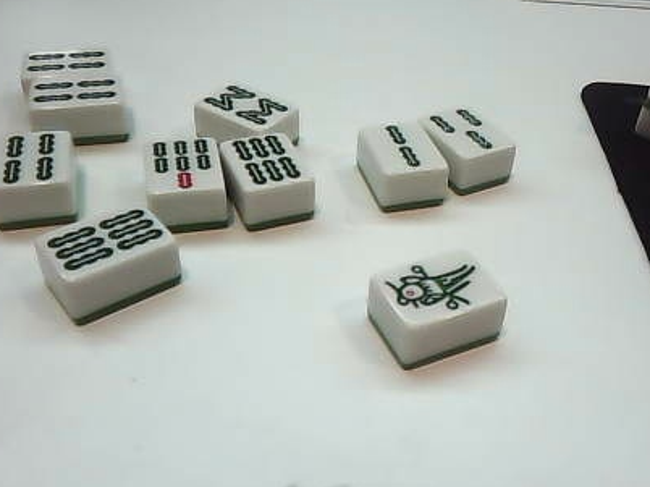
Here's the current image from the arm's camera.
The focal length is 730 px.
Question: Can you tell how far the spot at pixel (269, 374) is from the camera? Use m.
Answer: roughly 0.264 meters

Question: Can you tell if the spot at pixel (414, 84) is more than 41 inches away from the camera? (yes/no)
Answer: no

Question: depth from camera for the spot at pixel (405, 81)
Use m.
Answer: roughly 0.447 meters

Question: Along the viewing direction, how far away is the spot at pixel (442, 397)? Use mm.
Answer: roughly 257 millimeters

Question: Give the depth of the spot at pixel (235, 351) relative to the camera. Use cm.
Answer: roughly 27.2 centimeters

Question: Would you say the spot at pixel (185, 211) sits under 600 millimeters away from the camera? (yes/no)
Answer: yes

